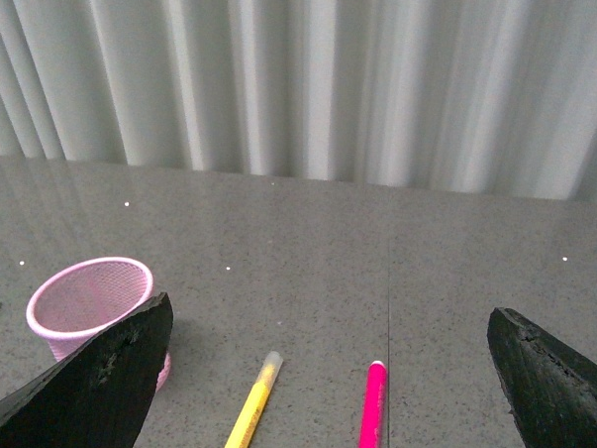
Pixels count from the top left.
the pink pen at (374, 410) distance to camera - 0.310 m
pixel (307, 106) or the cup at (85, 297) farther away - Pixel (307, 106)
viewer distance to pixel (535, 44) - 0.561 m
